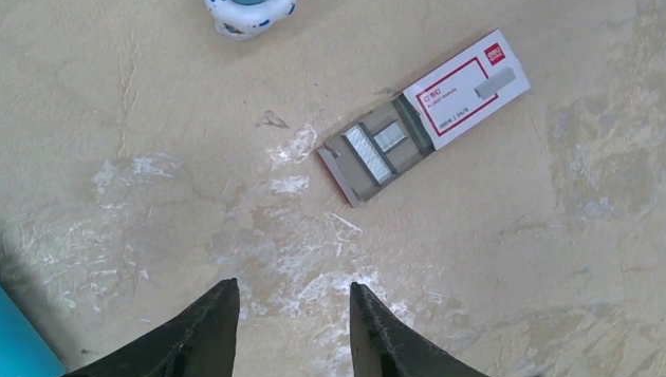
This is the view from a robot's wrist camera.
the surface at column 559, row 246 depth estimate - 29.2 centimetres
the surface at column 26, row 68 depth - 22.2 centimetres
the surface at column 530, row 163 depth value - 28.5 centimetres
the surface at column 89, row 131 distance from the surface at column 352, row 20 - 15.2 centimetres
